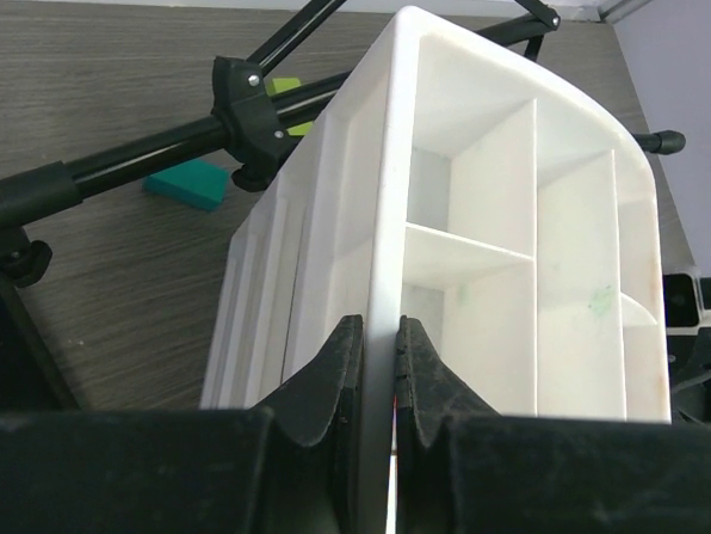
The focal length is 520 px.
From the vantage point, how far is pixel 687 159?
76.2cm

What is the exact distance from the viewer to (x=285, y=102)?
304mm

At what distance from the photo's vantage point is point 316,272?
6.63 inches

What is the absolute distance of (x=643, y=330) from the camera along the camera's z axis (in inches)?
9.10

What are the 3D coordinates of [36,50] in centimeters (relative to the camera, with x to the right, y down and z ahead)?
(-20.7, -14.0, 34.1)

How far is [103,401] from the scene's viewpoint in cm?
32.3

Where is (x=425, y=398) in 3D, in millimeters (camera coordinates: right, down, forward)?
(11, 21, 82)

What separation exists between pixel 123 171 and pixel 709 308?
1.265 ft

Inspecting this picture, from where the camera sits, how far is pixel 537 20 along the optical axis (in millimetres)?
397

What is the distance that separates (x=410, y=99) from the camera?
0.467 feet

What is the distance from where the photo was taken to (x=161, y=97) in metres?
0.379

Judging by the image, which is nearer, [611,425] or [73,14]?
[611,425]

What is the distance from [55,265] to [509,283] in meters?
0.276

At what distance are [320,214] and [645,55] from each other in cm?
81.8

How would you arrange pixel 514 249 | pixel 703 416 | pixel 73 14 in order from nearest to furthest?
1. pixel 514 249
2. pixel 703 416
3. pixel 73 14

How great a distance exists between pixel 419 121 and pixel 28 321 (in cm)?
25.2

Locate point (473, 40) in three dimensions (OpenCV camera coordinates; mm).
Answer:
(40, -76, 170)

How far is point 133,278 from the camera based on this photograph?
0.346 metres

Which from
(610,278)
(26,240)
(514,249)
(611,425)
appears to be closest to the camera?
(611,425)

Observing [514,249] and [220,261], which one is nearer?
[514,249]

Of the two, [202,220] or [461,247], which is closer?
[461,247]

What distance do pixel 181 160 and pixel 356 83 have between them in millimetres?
148

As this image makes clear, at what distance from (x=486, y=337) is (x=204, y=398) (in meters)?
0.212
